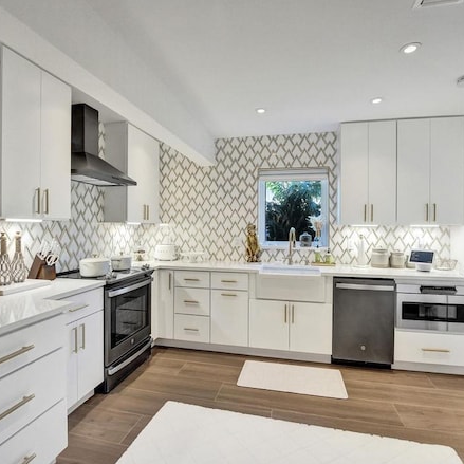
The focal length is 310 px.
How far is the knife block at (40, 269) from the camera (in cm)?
236.9
